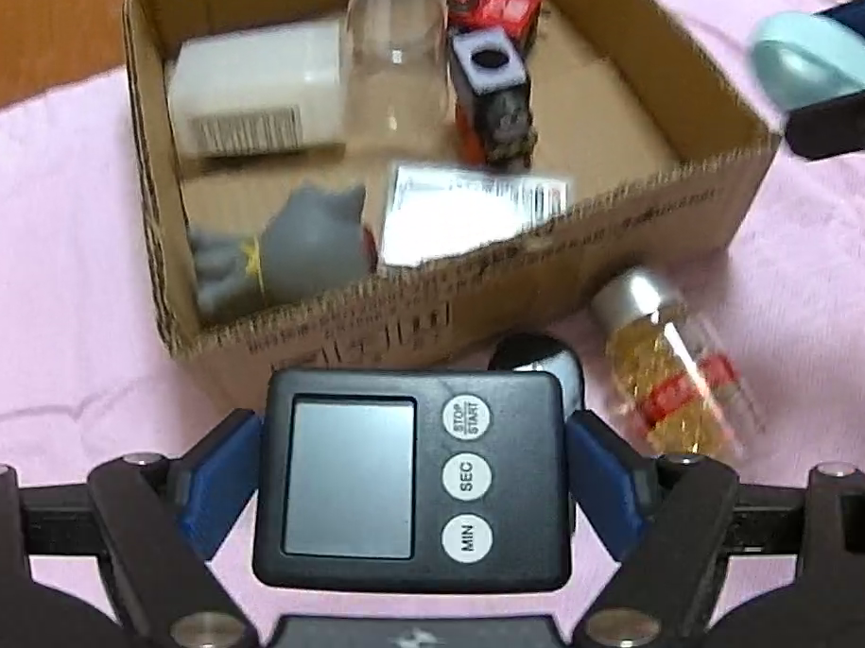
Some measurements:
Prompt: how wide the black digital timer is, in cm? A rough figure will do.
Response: 6

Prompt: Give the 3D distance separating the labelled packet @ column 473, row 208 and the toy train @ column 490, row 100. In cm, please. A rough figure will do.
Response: 5

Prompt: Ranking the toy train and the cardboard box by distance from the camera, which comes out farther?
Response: toy train

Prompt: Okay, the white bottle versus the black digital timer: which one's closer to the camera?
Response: black digital timer

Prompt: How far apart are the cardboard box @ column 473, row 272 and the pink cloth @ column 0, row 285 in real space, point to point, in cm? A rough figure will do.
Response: 25

